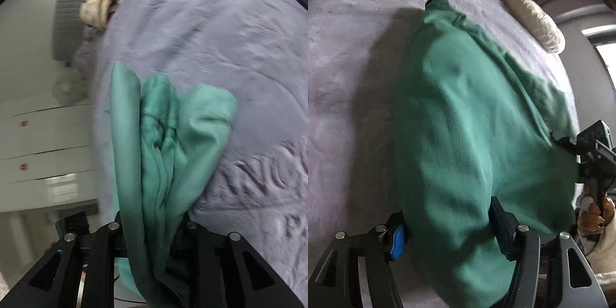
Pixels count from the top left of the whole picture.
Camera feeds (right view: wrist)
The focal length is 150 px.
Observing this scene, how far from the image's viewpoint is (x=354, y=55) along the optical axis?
9.4 cm

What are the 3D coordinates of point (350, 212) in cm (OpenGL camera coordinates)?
(-9.3, -4.9, -8.8)

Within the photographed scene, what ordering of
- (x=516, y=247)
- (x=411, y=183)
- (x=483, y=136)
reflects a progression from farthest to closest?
(x=483, y=136), (x=411, y=183), (x=516, y=247)

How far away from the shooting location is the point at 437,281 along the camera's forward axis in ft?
0.270

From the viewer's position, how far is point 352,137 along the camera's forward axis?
0.323ft

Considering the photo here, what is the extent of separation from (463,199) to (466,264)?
5.1 centimetres

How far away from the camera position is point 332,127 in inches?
3.37

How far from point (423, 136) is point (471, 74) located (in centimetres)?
7.9

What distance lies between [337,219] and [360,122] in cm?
8.7

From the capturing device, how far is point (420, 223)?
86mm

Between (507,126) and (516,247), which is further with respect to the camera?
(507,126)

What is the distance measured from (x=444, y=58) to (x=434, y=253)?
0.515 feet

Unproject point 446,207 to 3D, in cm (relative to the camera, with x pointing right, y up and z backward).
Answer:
(-1.0, -3.4, -8.9)

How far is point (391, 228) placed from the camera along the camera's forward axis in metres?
0.073

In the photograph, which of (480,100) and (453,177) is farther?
(480,100)

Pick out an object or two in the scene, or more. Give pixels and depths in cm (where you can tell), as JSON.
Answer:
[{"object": "pillow", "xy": [542, 29]}, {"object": "garment", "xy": [463, 142], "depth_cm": 9.7}, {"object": "bed", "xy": [321, 118]}]

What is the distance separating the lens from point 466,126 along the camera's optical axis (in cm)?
10.4

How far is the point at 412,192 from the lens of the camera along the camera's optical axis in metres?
0.089
